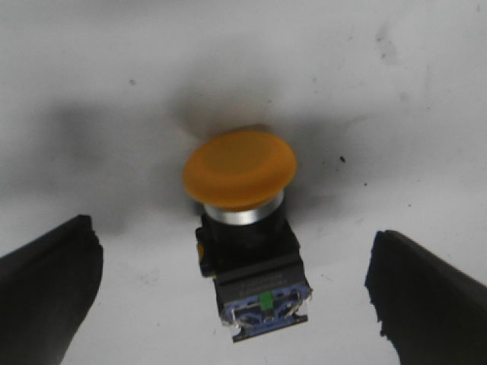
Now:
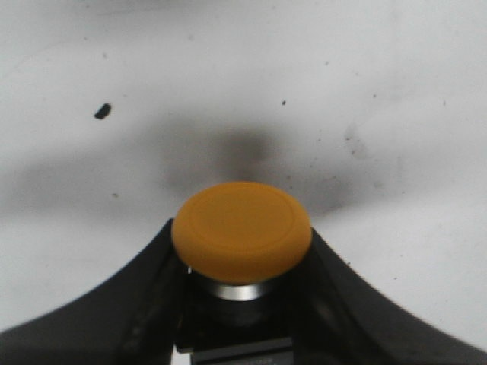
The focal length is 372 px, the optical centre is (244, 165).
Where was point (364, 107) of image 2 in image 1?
[400, 3]
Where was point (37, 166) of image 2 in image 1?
[52, 39]
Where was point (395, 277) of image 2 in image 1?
[409, 204]
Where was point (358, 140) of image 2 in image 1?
[389, 42]
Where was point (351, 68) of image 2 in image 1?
out of view
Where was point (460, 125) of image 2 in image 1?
out of view
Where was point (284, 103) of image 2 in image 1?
out of view
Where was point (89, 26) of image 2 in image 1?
out of view
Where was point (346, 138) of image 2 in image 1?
[378, 39]
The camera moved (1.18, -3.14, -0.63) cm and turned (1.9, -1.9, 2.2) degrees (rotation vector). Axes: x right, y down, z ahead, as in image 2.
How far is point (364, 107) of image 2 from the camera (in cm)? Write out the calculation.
In image 1: (400, 3)
Lens distortion: small
With the camera's turn undone = (400, 3) rotated by (-1.9, 1.9, -2.2) degrees = (406, 9)
Shift in y = 9 − 107 = -98 px
Pixels from centre = 9 − 165 = -156 px
Depth = (focal length × move down − pixels from centre × move ahead) ÷ shift = (372 × (-3.14) − (-156) × (-0.63)) ÷ (-98) = (-1168.08 − 98.28) ÷ (-98) = -1266.36 ÷ (-98) = 12.9 cm
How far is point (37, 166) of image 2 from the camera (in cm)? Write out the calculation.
In image 1: (52, 39)
Lens distortion: small
With the camera's turn undone = (52, 39) rotated by (-1.9, 1.9, -2.2) degrees = (65, 62)
Shift in y = 62 − 166 = -104 px
Pixels from centre = 62 − 165 = -103 px
Depth = (focal length × move down − pixels from centre × move ahead) ÷ shift = (372 × (-3.14) − (-103) × (-0.63)) ÷ (-104) = (-1168.08 − 64.89) ÷ (-104) = -1232.97 ÷ (-104) = 11.9 cm
